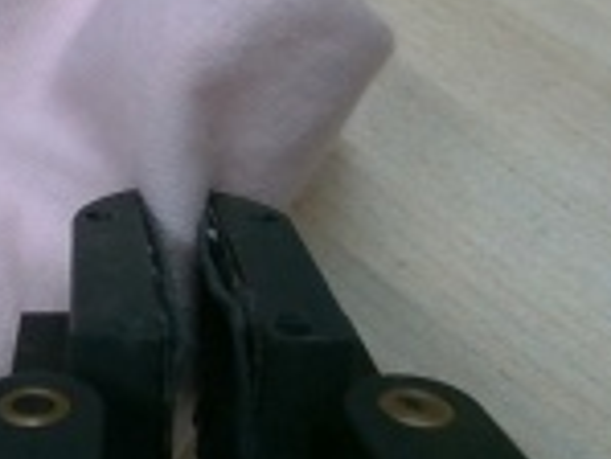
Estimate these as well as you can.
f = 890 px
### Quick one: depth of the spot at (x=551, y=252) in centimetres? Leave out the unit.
12.7

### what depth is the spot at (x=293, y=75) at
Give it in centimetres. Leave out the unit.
8.7

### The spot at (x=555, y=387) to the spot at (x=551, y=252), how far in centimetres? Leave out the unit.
1.8

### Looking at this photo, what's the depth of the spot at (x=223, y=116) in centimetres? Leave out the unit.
8.6

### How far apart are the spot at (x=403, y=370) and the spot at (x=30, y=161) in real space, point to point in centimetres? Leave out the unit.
5.6

